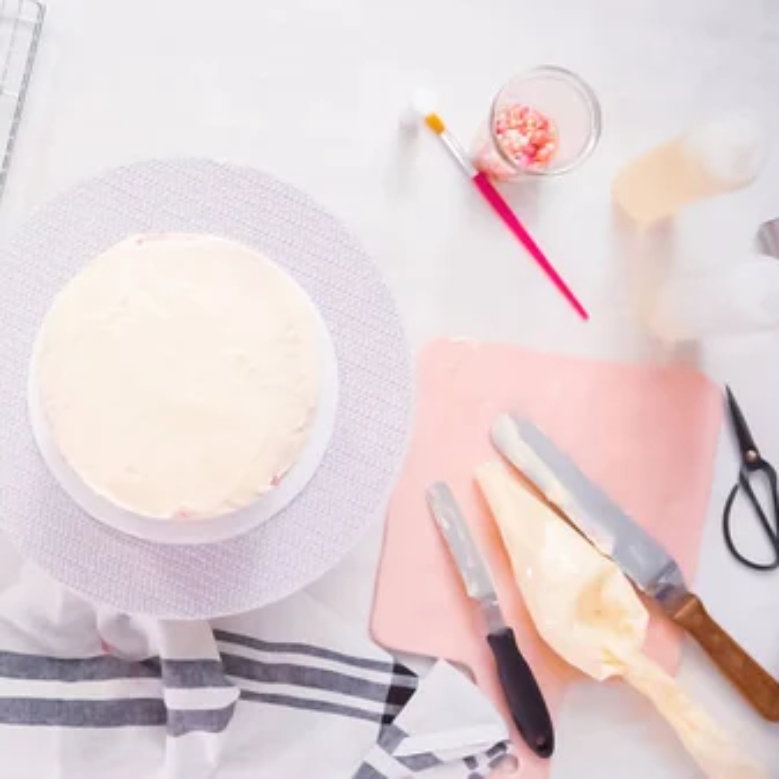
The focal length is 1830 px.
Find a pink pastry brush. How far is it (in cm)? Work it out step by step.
Location: (488, 193)
Opposite edges: (412, 95), (588, 317)
Apparent size = sqrt((588 - 412)^2 + (317 - 95)^2) = 283 px
Real size ≈ 20.9 cm
Depth = focal length * real size / apparent size = 1830 * 20.9 / 283 = 135.1 cm
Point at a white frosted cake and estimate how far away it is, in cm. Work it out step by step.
Location: (179, 375)
Opposite edges: (109, 500), (250, 250)
Apparent size = sqrt((250 - 109)^2 + (500 - 250)^2) = 287 px
Real size ≈ 16.5 cm
Depth = focal length * real size / apparent size = 1830 * 16.5 / 287 = 105.2 cm
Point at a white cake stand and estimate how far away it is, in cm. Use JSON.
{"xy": [315, 498], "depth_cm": 112.5}
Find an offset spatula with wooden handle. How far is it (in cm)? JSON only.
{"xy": [634, 555], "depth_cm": 132.9}
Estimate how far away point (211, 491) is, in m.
1.05
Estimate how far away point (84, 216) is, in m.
1.14
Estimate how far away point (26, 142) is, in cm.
135.7
